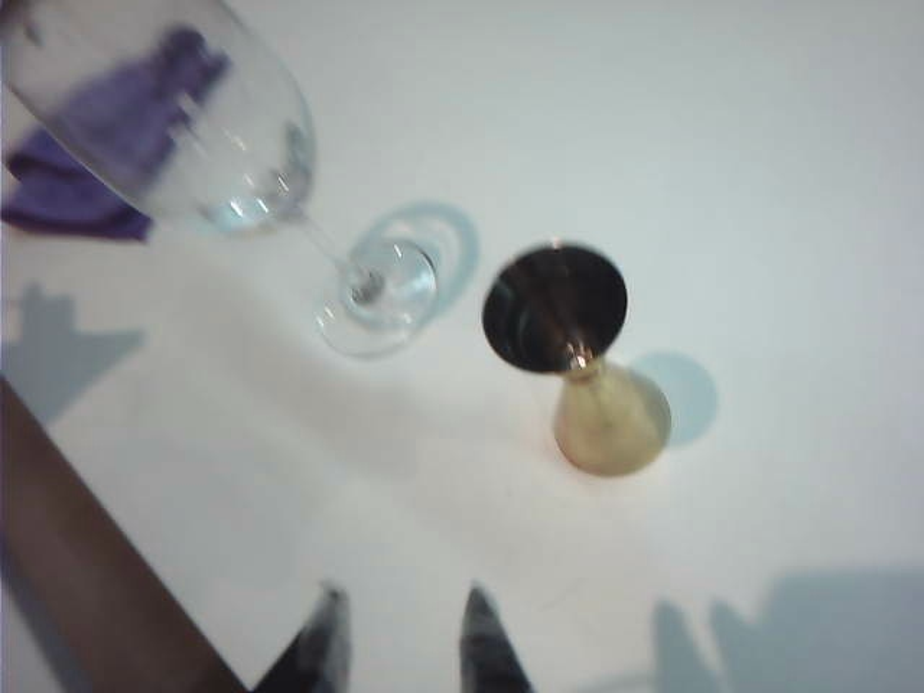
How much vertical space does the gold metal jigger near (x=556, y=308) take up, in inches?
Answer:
4.8
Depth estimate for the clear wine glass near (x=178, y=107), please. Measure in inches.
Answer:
8.5
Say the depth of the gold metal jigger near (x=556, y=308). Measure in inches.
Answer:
7.9
